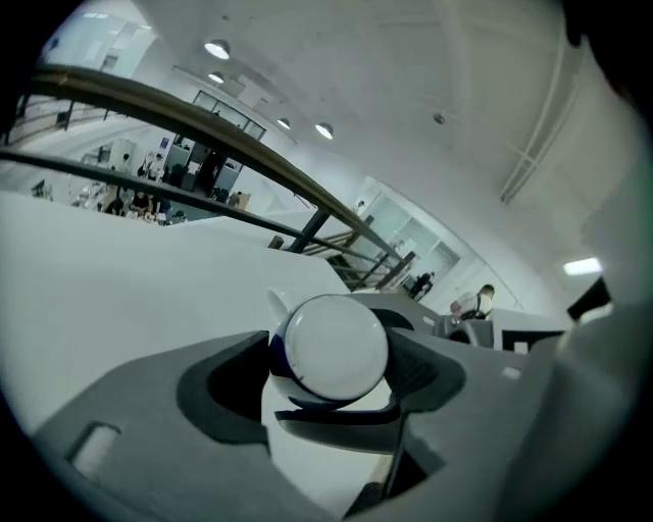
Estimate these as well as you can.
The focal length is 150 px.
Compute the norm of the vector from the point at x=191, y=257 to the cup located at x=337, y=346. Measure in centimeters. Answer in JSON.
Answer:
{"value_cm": 37}
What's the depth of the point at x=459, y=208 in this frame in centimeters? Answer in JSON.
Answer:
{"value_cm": 279}
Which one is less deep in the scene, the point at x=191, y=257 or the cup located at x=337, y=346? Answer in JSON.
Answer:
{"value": "cup located at x=337, y=346"}
